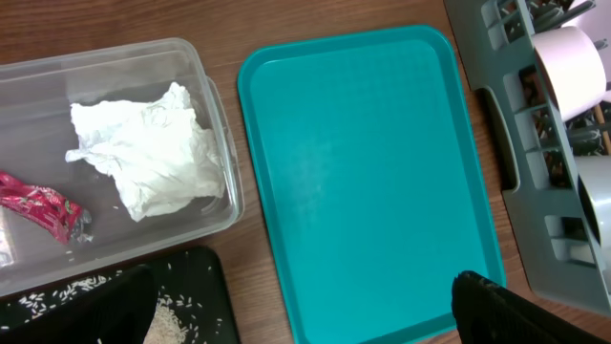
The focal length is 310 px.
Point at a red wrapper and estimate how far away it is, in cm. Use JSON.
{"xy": [39, 207], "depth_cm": 32.1}
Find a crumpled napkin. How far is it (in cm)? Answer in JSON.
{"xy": [153, 152], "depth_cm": 34.1}
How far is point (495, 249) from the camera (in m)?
0.430
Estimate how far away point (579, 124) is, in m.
0.404
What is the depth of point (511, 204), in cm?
44.3
